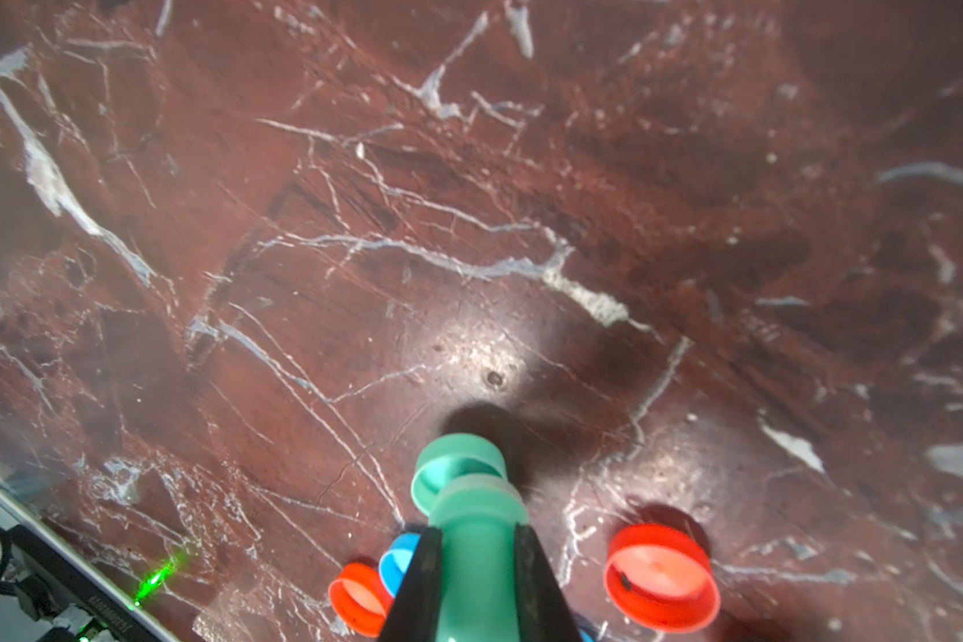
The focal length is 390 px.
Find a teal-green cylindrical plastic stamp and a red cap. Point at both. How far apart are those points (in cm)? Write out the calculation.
Teal-green cylindrical plastic stamp: at (478, 511), depth ≈ 9.2 cm
Red cap: at (658, 579), depth ≈ 10.6 cm
Gap in the image plane ≈ 5.5 cm
Depth gap = 10.6 - 9.2 = 1.4 cm
Straight-line distance = √(gap in the image plane² + depth gap²) = √(5.5² + 1.4²) = 5.7 cm
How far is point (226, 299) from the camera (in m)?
0.132
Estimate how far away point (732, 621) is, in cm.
10.3
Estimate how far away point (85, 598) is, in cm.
25.4
